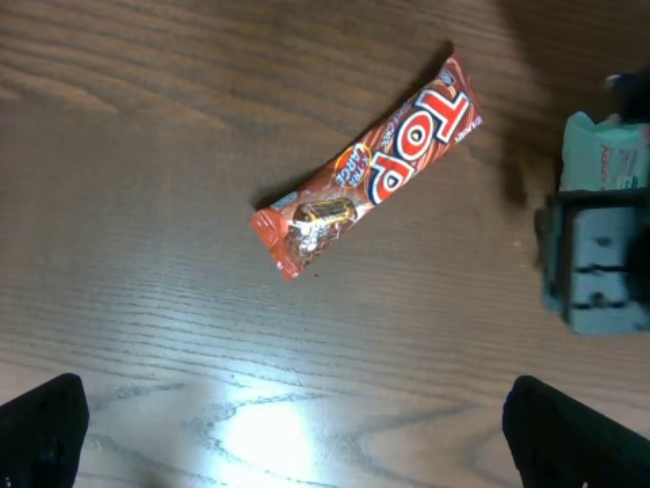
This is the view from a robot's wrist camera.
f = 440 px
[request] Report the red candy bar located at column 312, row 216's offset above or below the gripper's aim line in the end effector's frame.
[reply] down by 1.4 inches
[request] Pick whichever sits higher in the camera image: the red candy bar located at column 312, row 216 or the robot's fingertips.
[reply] the red candy bar located at column 312, row 216
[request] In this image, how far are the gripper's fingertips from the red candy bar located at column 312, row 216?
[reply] 7.6 inches
